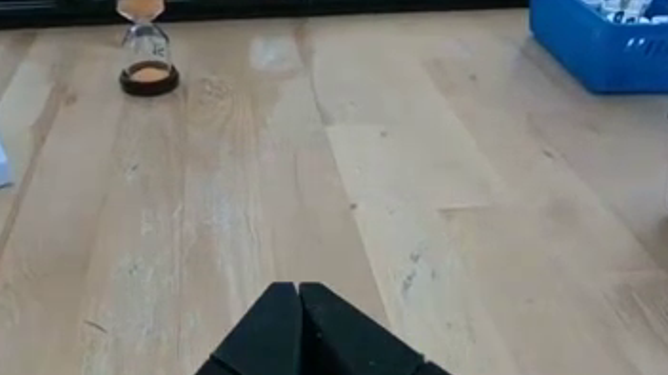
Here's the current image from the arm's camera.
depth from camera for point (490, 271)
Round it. Point (490, 271) sits about 0.32 meters away.
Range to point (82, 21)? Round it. About 0.56 meters.
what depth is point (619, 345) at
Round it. It's about 0.29 meters away.
